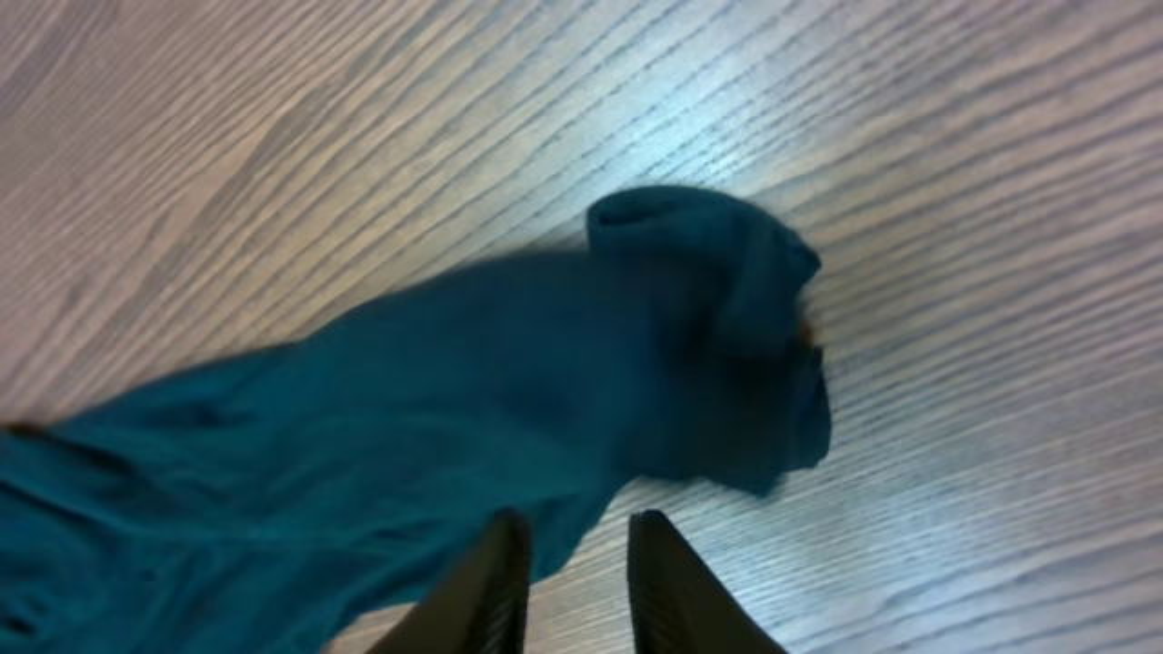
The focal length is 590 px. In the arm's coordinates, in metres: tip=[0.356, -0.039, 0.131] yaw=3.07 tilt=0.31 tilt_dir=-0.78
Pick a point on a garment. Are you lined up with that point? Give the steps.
Garment: pixel (248, 505)
Where the gripper would land: (662, 340)
Offset right in the image ~ -0.201 m
Offset up in the image ~ -0.099 m
Image right, in the arm's axes = (cos(yaw), sin(yaw)) = (cos(3.07), sin(3.07)) = (-0.997, 0.072)
Image up, in the arm's axes = (-sin(yaw), cos(yaw)) = (-0.072, -0.997)
Move = offset right * image right + offset up * image up = -0.201 * (-0.997, 0.072) + (-0.099) * (-0.072, -0.997) = (0.208, 0.084) m
New position = tip + move = (0.356, -0.039) + (0.208, 0.084) = (0.564, 0.045) m
Length of the move = sqrt(0.208**2 + 0.084**2) = 0.224 m
Lined up (within 0.02 m)? 0.224 >= 0.02, so no
